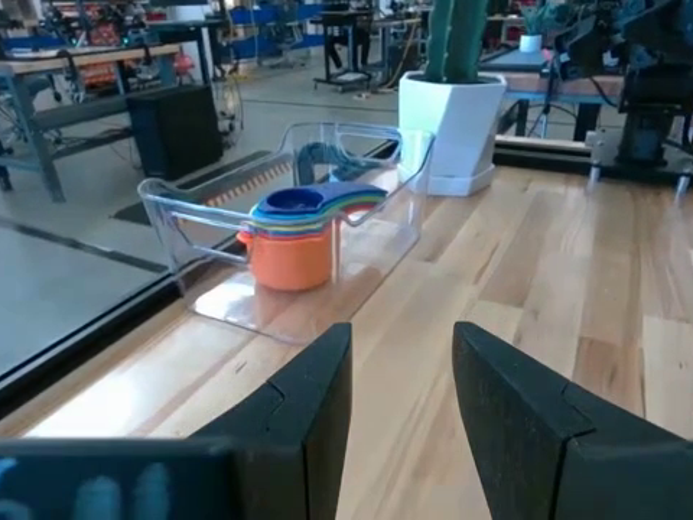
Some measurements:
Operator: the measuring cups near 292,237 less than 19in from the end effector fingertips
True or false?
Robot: true
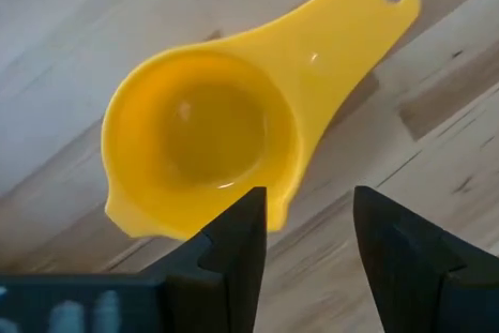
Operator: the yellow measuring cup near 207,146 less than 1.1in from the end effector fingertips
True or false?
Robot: false
